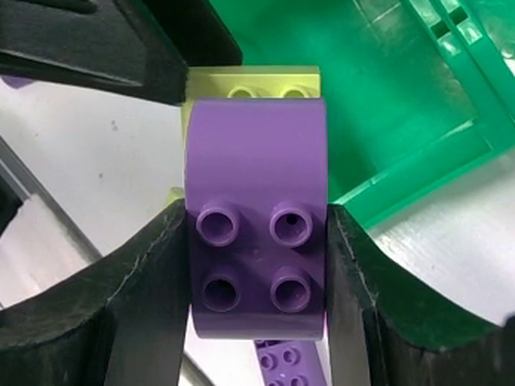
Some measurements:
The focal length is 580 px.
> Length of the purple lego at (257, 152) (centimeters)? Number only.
5.8
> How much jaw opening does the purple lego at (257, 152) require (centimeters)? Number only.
3.1
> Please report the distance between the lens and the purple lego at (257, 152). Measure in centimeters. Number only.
13.4
